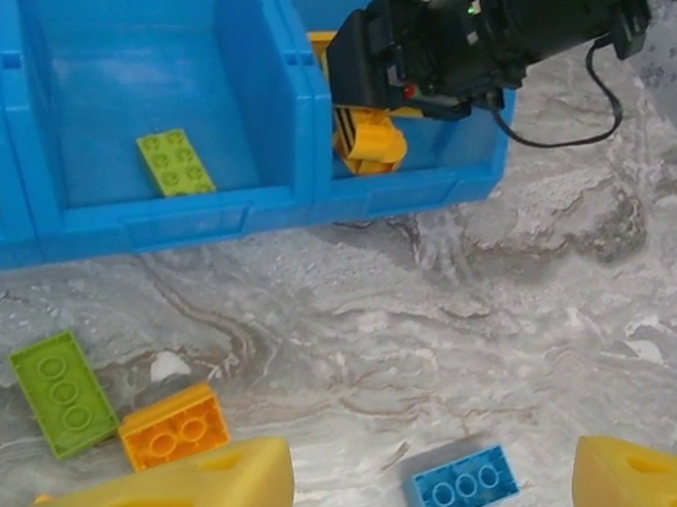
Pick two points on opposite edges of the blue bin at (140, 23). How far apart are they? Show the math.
Real size ≈ 15.9 cm
Opposite edges: (4, 86), (310, 52)
Apparent size = sqrt((310 - 4)^2 + (86 - 52)^2) = 308 px
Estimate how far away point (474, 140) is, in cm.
43.7
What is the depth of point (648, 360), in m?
0.463
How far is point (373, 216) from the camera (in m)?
0.409
